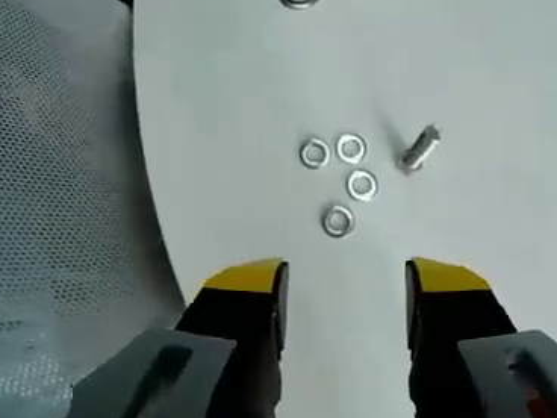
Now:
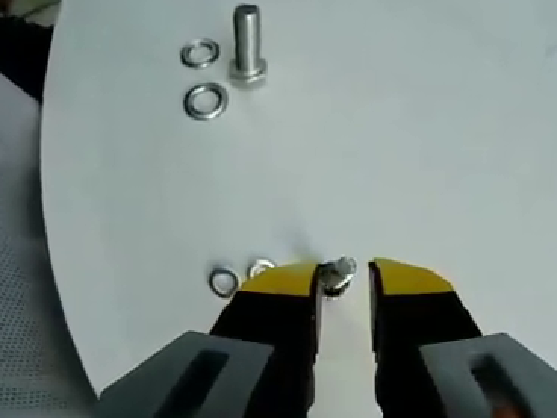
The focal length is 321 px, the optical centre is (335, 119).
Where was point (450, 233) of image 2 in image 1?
[524, 132]
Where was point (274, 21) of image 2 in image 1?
out of view
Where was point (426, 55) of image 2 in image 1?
out of view
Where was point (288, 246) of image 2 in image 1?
[377, 122]
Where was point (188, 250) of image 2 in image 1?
[281, 125]
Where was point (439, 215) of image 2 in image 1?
[516, 113]
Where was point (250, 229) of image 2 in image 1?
[341, 106]
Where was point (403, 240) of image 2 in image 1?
[481, 130]
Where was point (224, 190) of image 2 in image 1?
[319, 70]
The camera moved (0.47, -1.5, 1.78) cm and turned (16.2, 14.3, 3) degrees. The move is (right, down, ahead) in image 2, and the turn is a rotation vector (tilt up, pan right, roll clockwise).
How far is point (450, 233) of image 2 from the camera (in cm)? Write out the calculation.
Same point in image 1: (524, 132)
Lens distortion: too large to triangulate
Depth by eye ≈ 19.9 cm
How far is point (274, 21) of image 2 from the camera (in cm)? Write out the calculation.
Same point in image 1: out of view, so can't triangulate
Depth by eye ≈ 30.3 cm
